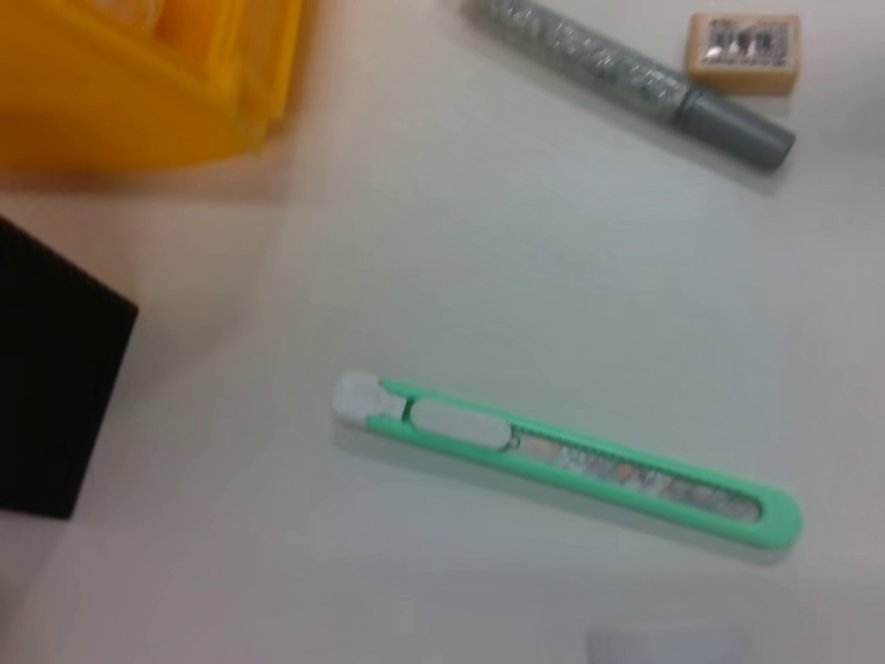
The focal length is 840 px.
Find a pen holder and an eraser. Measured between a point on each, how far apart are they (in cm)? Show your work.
Pen holder: pixel (50, 375), depth ≈ 23.7 cm
Eraser: pixel (746, 50), depth ≈ 25.3 cm
Difference in the image plane ≈ 22.2 cm
Depth difference = 25.3 - 23.7 = 1.6 cm
Straight-line distance = sqrt(difference in the image plane^2 + depth difference^2) = sqrt(22.2^2 + 1.6^2) = 22.3 cm
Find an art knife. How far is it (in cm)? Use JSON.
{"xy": [567, 464], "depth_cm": 22.8}
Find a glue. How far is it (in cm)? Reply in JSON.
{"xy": [636, 76], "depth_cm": 25.7}
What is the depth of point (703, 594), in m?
0.220
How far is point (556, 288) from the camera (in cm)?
25.3
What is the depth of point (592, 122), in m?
0.269
